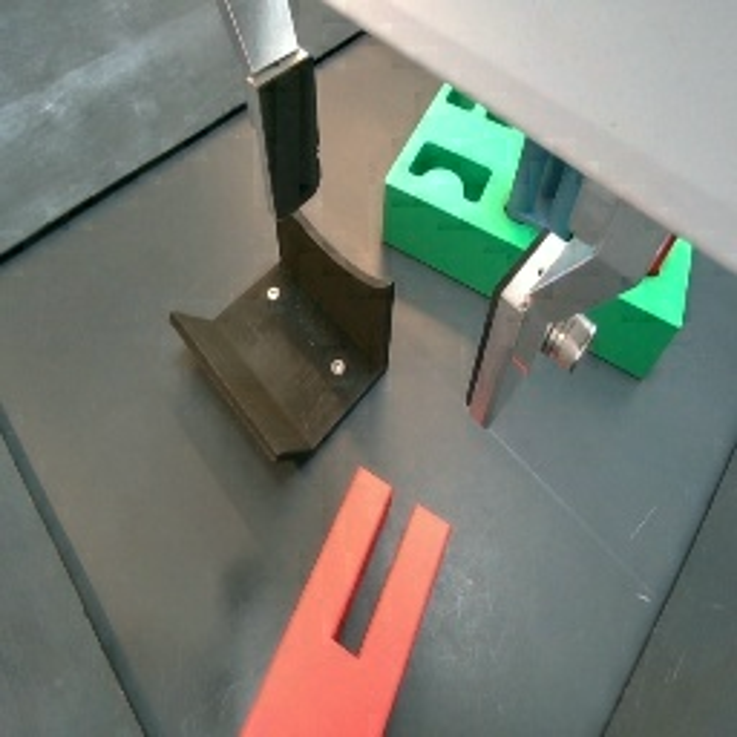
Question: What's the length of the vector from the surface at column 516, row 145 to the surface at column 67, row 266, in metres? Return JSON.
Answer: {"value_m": 0.399}

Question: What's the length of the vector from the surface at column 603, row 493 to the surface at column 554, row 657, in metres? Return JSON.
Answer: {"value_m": 0.093}

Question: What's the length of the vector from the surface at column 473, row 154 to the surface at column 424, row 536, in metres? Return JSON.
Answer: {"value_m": 0.249}

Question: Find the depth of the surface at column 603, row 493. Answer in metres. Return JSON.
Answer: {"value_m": 0.305}

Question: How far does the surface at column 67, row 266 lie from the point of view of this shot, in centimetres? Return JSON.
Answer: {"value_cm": 38.9}

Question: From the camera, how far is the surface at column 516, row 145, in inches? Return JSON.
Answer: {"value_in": 15.3}

